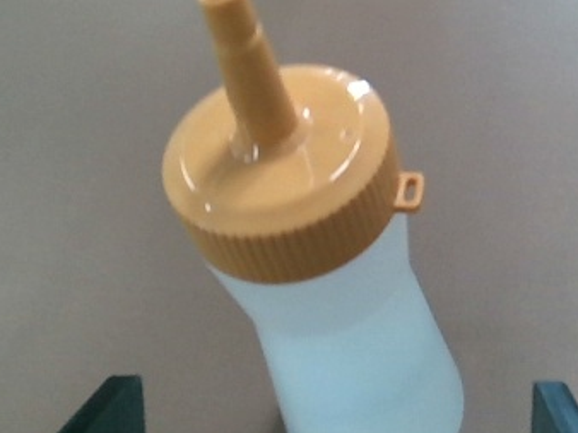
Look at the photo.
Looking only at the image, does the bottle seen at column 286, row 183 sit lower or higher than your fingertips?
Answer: higher
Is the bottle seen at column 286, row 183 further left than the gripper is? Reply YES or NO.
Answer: YES
